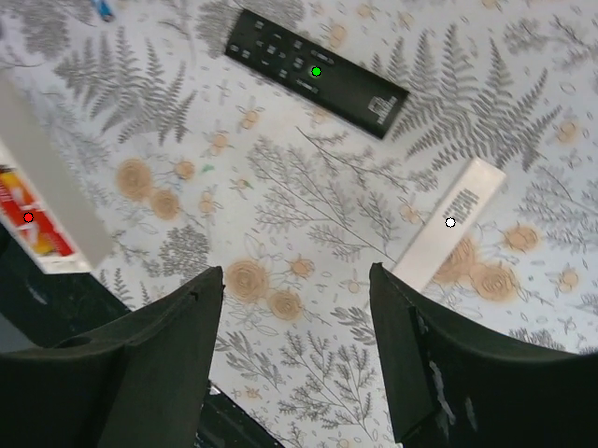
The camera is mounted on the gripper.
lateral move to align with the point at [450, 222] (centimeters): 11.7 to the right
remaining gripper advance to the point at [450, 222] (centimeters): 10.2
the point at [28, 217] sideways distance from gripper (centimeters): 11.5 to the left
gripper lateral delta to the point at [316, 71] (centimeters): 1.3 to the right
